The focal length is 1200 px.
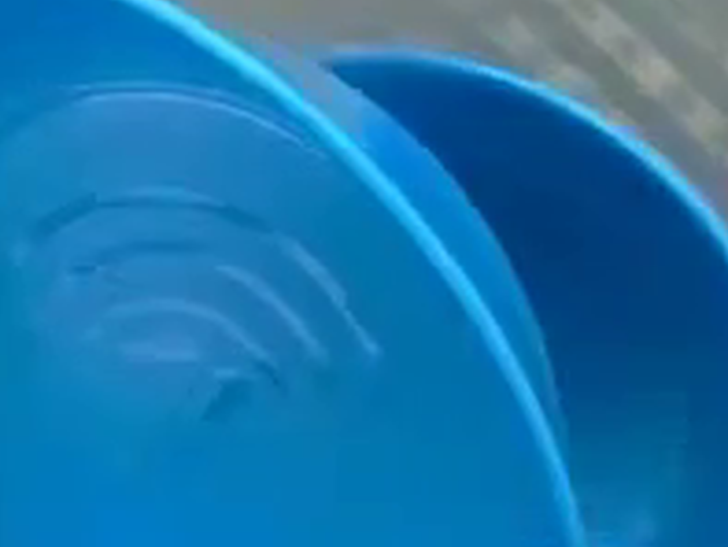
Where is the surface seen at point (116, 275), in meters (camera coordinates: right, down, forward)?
(-0.029, 0.001, 0.145)

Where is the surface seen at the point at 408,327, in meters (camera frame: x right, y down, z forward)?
(0.005, 0.006, 0.134)

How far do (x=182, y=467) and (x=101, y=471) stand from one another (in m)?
0.011

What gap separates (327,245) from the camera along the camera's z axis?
135 millimetres

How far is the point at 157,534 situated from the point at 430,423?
39 millimetres

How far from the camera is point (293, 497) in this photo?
0.143 metres

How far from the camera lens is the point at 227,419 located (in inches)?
5.70

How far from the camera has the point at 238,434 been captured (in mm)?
145

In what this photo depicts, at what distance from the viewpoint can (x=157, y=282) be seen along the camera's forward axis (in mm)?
144

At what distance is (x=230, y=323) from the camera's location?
0.467ft

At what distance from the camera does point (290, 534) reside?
144 millimetres

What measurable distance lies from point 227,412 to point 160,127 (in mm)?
34

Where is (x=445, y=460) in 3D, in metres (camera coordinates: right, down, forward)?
(0.009, 0.021, 0.135)

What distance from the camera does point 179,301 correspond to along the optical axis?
0.144m

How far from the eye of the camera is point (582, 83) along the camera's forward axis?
348 mm
